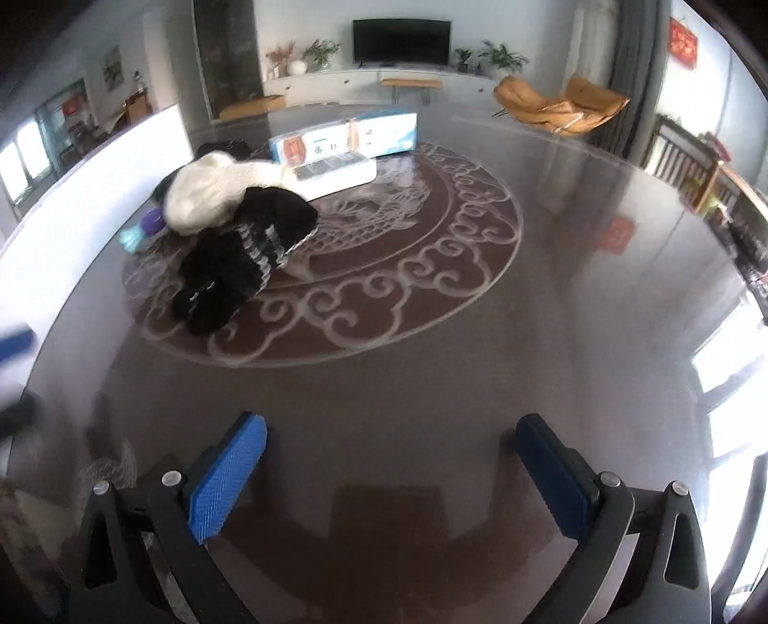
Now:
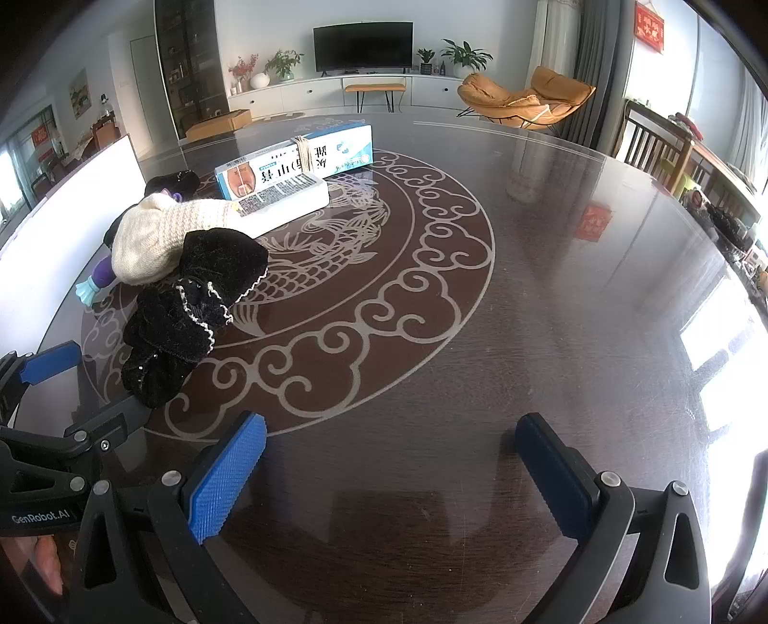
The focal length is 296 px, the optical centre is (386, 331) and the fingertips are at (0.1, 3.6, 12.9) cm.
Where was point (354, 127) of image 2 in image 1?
[401, 114]
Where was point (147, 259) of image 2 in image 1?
[203, 208]
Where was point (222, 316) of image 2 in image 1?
[275, 261]
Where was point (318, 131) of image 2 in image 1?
[367, 114]
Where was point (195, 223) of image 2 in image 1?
[253, 181]
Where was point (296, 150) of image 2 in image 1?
[346, 130]
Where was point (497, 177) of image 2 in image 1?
[527, 173]
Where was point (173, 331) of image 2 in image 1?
[232, 264]
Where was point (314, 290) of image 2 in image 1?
[360, 247]
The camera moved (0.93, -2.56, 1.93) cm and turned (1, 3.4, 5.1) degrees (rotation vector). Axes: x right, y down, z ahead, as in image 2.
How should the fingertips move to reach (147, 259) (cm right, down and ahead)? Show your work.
Match in image 1: (203, 208)
Lens distortion: too large to triangulate
Estimated depth ≈ 14.5 cm
Right of the camera ≈ -16.0 cm
Down from the camera ≈ -4.8 cm
Offset = (right, down, depth) − fingertips = (-16.0, -4.8, 14.5) − (0.1, 3.6, 12.9) = (-16.1, -8.4, 1.6) cm
If I closed now, would that point be between the fingertips? no
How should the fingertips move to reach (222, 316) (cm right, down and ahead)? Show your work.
Match in image 1: (275, 261)
Lens distortion: too large to triangulate
Estimated depth ≈ 11.6 cm
Right of the camera ≈ -7.3 cm
Down from the camera ≈ -0.7 cm
Offset = (right, down, depth) − fingertips = (-7.3, -0.7, 11.6) − (0.1, 3.6, 12.9) = (-7.4, -4.3, -1.3) cm
If I closed now, would that point be between the fingertips? no
